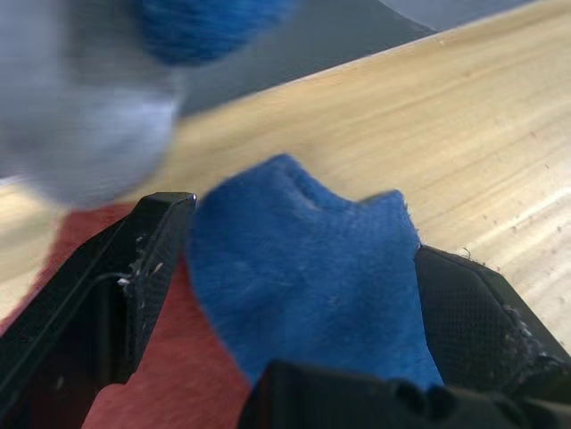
What's the range from the camera to the surface at (71,315)? No need to be exact. Tell me briefly. -> About 6 cm from the camera.
At what distance from the camera does the surface at (337,63) appear? No need to be exact. Tell me briefly. -> Roughly 19 cm from the viewpoint.
If I'm looking through this camera, how far away is the surface at (343,175)? No need to be exact. Tell me briefly. -> Approximately 18 cm.
I need to know if the surface at (153,316) is closer than 5.3 cm to the camera. (Y/N) -> N
